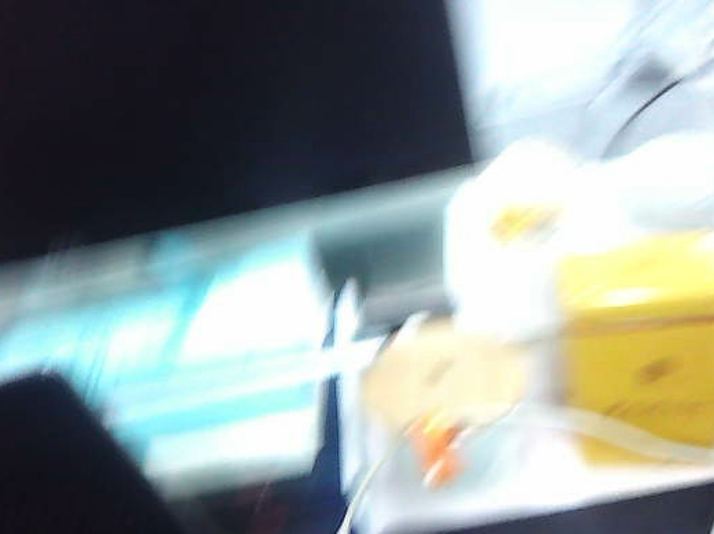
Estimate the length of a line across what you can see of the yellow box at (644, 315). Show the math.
Actual span ≈ 11.0 cm
Endpoints: (632, 423), (654, 237)
Apparent span = √((654 - 632)² + (423 - 237)²) = 187 px
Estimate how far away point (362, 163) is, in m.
0.356
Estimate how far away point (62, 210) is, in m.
0.363
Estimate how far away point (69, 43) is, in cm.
31.2
